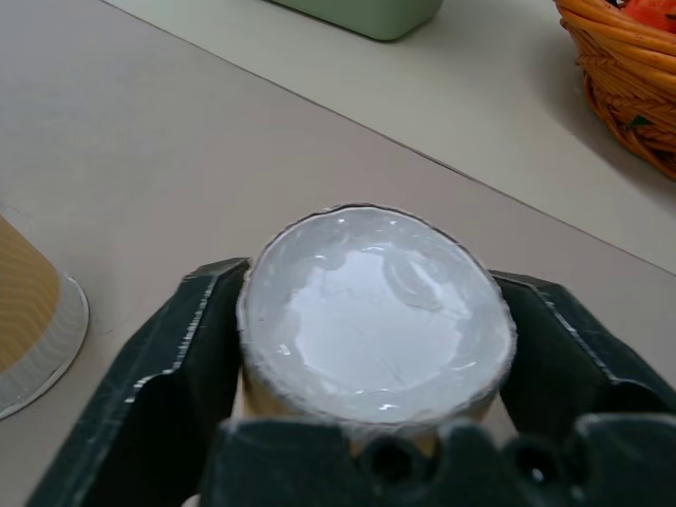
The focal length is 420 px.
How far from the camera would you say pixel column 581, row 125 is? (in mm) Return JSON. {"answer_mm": 270}
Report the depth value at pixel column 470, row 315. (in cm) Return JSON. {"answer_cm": 7.7}
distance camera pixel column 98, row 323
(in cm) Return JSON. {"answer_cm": 16.5}
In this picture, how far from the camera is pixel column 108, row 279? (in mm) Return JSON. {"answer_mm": 179}
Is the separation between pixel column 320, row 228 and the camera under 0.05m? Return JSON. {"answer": false}
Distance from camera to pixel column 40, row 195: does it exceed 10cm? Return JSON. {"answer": true}
